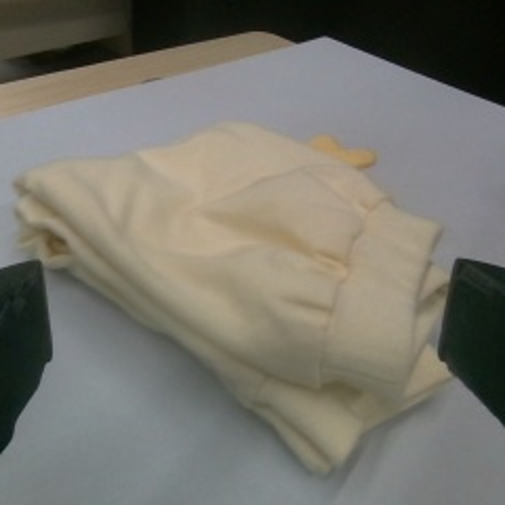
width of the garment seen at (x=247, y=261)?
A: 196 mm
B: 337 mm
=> A
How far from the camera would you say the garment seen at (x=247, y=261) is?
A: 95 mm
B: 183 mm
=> B
